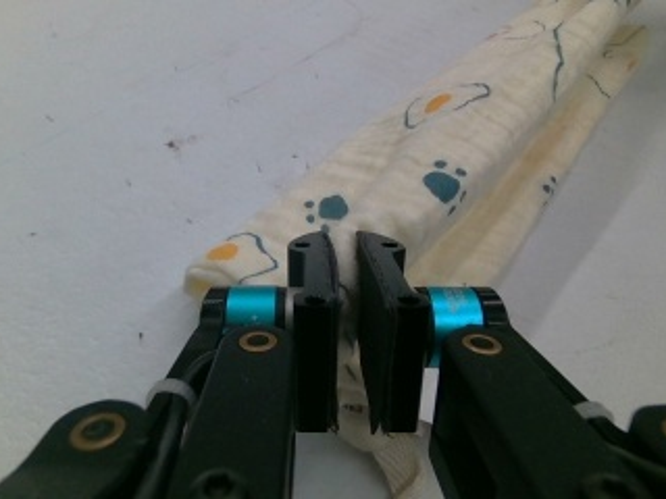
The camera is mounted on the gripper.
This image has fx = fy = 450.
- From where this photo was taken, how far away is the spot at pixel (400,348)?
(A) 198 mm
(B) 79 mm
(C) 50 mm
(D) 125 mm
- B
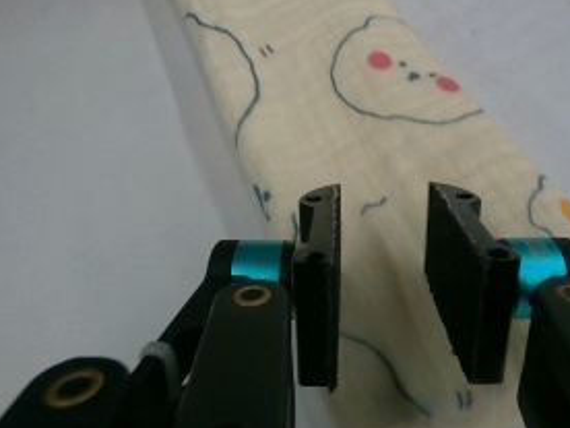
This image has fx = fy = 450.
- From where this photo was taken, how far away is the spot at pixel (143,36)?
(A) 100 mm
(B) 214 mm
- B
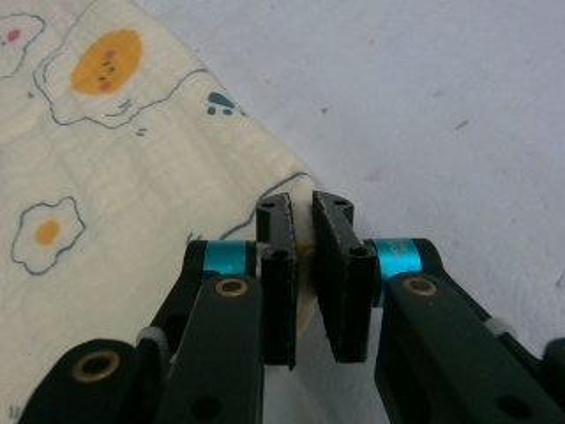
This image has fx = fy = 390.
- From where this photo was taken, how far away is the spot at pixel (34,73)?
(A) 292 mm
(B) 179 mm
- B
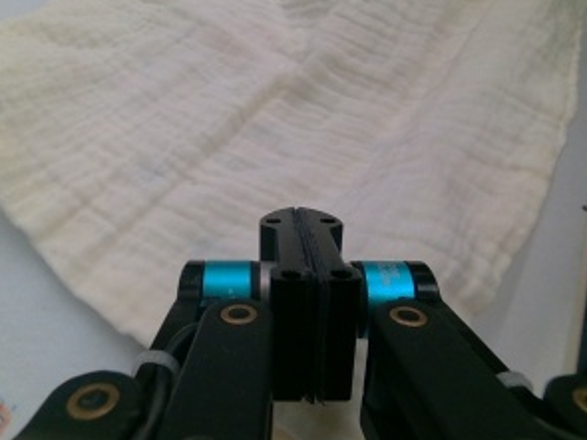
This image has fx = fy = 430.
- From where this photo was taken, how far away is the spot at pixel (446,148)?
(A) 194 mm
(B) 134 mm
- A
